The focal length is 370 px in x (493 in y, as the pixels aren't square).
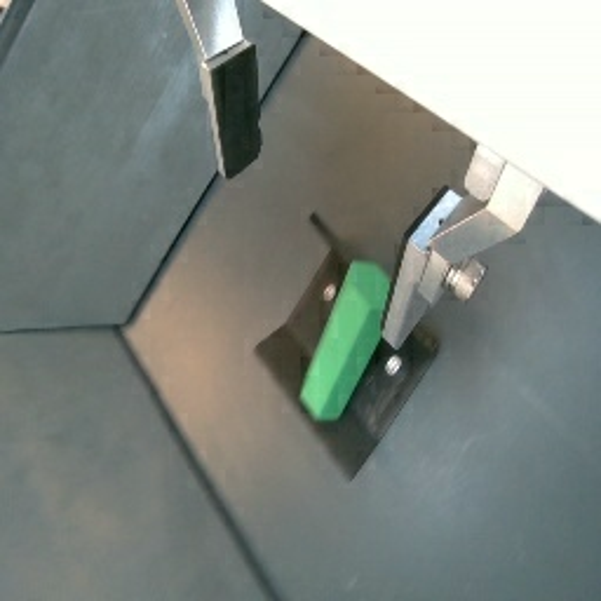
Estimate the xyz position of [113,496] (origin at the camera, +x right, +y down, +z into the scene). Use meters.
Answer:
(-0.170, 0.140, 0.344)

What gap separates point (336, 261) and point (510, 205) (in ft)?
0.855

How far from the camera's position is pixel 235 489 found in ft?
1.190

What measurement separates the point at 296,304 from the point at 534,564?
246 millimetres

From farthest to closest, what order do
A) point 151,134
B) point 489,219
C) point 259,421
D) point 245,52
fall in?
point 151,134 > point 259,421 > point 245,52 > point 489,219

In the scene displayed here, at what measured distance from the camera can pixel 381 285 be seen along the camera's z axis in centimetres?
26.2

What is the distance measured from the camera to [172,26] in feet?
1.203

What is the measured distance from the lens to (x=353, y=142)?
0.363 m

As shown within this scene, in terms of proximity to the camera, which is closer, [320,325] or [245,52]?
[245,52]

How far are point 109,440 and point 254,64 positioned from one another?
33.4 centimetres

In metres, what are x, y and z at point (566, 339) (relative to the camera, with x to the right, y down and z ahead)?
(0.211, 0.023, 0.281)

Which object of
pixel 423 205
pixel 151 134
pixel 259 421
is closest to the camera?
pixel 423 205

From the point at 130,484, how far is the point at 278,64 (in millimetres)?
359

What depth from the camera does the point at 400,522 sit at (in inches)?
12.06

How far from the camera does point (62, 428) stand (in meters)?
0.367

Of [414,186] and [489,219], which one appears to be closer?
[489,219]

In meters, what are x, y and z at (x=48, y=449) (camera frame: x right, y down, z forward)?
(-0.239, 0.109, 0.354)

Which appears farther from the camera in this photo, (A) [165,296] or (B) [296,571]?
(A) [165,296]

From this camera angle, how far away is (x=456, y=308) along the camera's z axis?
311mm

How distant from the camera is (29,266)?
0.395 meters

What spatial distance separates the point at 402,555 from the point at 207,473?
0.641 ft

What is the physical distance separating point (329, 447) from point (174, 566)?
165 millimetres

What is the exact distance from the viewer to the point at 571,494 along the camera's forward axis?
268 millimetres
